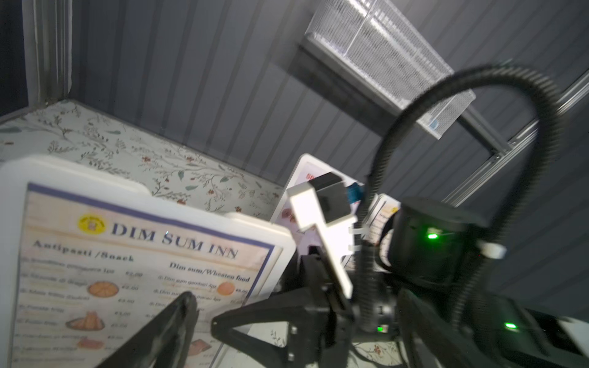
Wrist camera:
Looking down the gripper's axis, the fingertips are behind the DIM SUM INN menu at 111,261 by 3.5 cm.
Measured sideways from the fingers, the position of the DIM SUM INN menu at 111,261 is 11.8 cm to the left.
